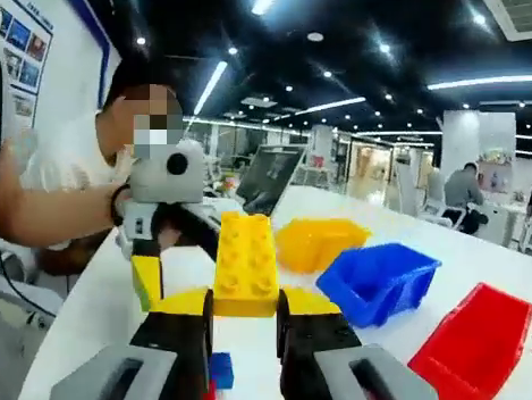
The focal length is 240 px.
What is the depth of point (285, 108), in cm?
539.0
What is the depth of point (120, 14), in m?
2.36
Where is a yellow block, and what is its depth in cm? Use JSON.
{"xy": [245, 277], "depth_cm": 11.2}
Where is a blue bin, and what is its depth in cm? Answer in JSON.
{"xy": [377, 282], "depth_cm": 34.7}
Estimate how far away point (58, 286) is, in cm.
38.7
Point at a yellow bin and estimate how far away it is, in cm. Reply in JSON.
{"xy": [311, 242], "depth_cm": 41.2}
